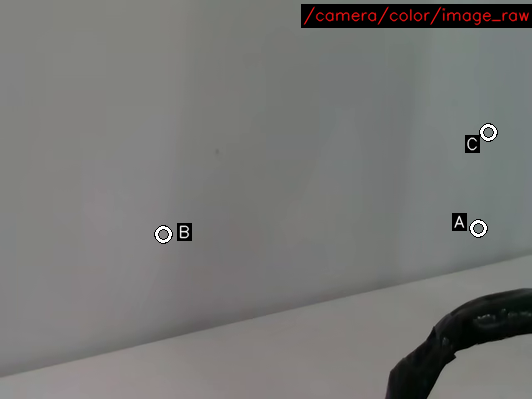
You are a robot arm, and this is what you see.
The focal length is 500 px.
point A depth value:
26.6 inches
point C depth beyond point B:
7.7 inches
